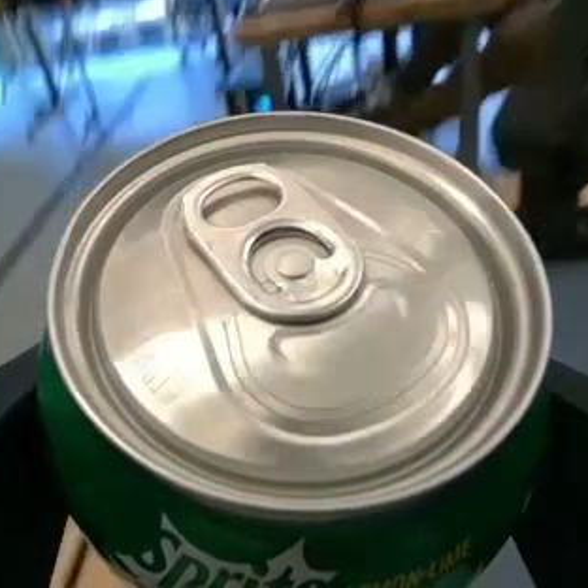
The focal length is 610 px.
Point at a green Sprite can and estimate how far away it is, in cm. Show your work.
Location: (293, 408)
Edge pixels: (44, 350), (547, 350)
Apparent size = 547 - 44 = 503 px
Real size ≈ 6.0 cm
Depth = focal length * real size / apparent size = 610 * 6.0 / 503 = 7.3 cm
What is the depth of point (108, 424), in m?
0.067
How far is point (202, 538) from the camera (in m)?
0.067
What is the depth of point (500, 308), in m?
0.075
